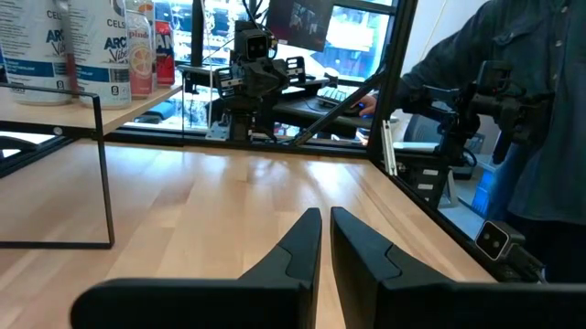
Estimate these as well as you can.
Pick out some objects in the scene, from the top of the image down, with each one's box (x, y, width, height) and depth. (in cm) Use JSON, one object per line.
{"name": "white Celsius can", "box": [0, 0, 71, 105], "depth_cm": 32.4}
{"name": "white Celsius can", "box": [70, 0, 61, 109], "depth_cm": 33.6}
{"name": "red soda can", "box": [156, 20, 19, 67], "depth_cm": 55.4}
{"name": "keyboard", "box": [317, 87, 46, 29], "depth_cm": 115.3}

